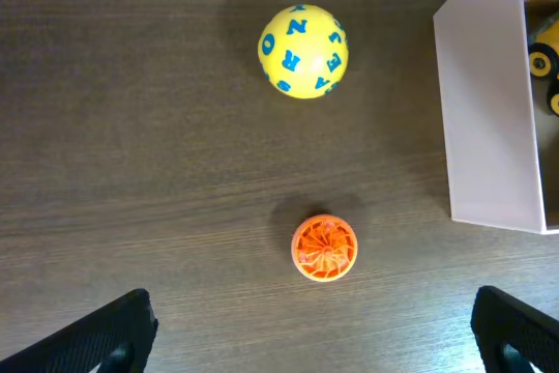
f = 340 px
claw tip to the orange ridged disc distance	163mm.
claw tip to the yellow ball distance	183mm.
